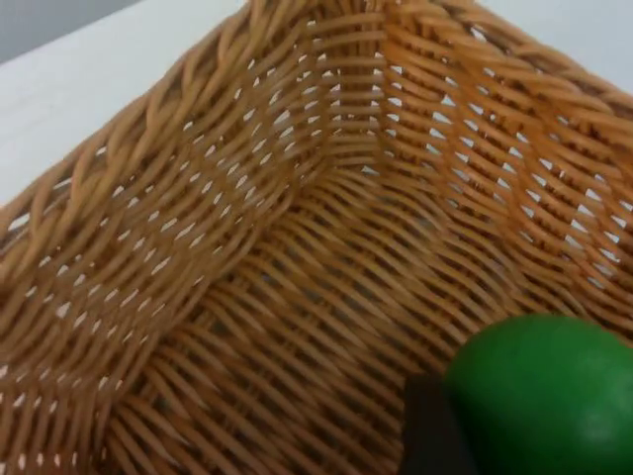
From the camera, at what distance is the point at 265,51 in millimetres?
172

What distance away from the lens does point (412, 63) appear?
17.6cm

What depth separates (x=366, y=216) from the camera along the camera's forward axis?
0.201m

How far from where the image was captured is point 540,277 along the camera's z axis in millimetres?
189

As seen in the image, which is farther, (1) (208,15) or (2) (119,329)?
(1) (208,15)

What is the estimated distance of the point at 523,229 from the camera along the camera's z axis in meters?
0.187

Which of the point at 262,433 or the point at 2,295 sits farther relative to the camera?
the point at 262,433

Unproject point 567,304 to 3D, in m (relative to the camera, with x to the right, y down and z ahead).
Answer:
(0.076, 0.017, 0.188)

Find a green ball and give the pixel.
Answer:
(544, 396)

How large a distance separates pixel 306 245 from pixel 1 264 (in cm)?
8.9

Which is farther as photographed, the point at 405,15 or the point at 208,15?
the point at 208,15

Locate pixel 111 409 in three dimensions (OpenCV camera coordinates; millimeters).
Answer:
(-59, 45, 172)

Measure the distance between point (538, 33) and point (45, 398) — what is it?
0.763ft

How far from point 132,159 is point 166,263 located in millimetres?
35

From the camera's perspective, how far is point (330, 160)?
0.673 ft

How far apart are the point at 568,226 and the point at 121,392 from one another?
0.136 metres

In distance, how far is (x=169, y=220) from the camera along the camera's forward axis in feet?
0.550

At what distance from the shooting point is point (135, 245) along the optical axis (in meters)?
0.161
